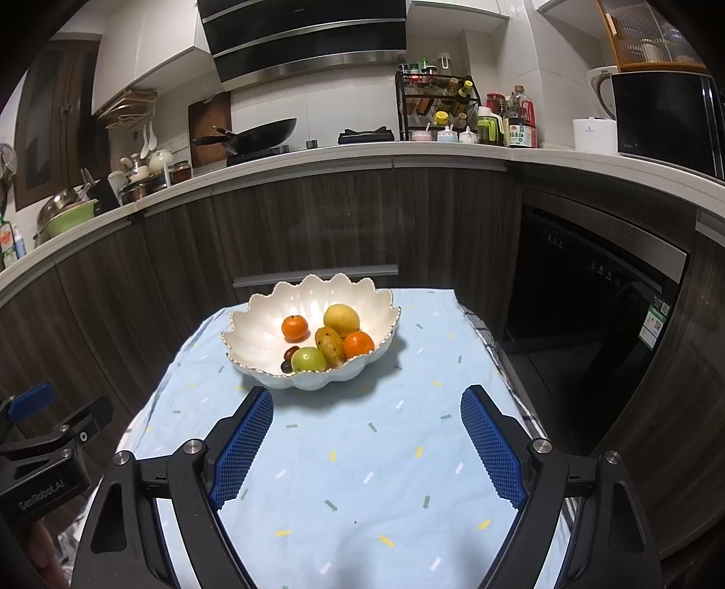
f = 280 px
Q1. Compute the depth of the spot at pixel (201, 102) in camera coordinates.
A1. 952 millimetres.

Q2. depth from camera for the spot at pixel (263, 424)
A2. 102 millimetres.

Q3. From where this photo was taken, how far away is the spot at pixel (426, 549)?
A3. 179 millimetres.

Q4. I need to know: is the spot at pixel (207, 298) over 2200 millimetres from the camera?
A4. No.

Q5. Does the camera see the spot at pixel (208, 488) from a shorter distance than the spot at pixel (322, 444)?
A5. Yes.

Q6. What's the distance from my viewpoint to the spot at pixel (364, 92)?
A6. 1005 millimetres.

